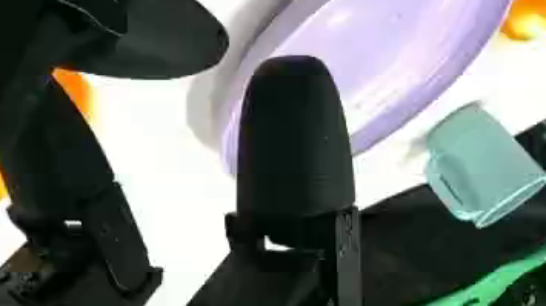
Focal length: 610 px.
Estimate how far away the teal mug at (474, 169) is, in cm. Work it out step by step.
Physical span: about 8.5 cm
Endpoints: (441, 201), (512, 135)
Apparent span = sqrt((512 - 441)^2 + (201 - 135)^2) = 97 px
Distance = focal length * physical span / apparent span = 610 * 8.5 / 97 = 53.5 cm
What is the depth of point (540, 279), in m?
3.561
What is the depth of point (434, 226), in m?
0.985
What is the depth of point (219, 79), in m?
0.295
